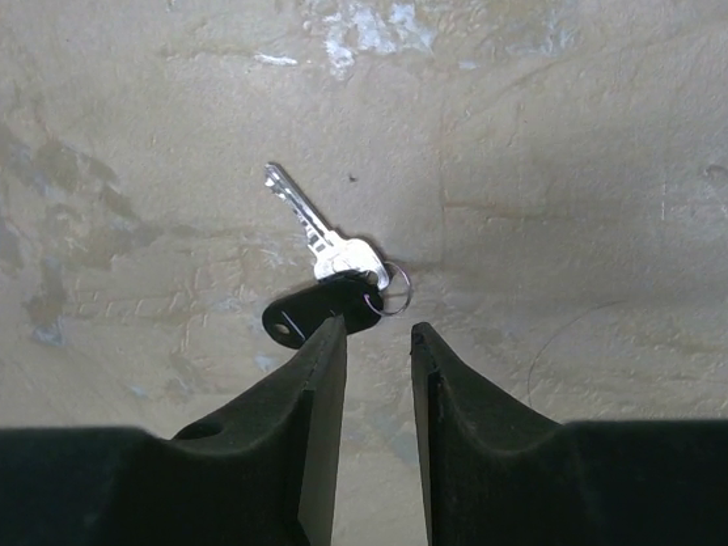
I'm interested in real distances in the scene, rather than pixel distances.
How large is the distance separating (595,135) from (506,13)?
37mm

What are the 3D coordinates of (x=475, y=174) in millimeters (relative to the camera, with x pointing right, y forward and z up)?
(31, 142, 27)

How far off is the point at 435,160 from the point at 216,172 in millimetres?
73

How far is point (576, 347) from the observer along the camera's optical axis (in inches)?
6.13

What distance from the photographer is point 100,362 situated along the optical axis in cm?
23.8

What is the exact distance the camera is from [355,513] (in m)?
0.230

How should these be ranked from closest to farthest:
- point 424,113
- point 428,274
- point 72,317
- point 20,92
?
point 424,113
point 428,274
point 20,92
point 72,317

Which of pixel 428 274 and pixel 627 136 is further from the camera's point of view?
pixel 428 274

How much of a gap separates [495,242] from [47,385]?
9.27 inches

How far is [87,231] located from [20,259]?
0.046 meters

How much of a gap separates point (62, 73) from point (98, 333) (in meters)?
0.109

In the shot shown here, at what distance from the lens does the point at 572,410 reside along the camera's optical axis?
167mm

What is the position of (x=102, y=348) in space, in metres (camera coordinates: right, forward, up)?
(-0.116, 0.233, -0.034)

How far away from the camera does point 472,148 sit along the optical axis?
0.139m

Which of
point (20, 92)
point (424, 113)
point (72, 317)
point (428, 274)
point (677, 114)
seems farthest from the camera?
point (72, 317)

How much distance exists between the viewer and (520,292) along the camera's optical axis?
0.503ft

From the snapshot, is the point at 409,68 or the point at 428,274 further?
the point at 428,274

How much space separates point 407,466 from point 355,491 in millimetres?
33

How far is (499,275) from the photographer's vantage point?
153 mm

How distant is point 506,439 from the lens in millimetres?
68

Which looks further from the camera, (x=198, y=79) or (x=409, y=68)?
(x=198, y=79)

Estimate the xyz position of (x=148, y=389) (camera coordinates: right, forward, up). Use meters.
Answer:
(-0.097, 0.236, -0.053)

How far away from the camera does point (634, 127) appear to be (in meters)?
0.123
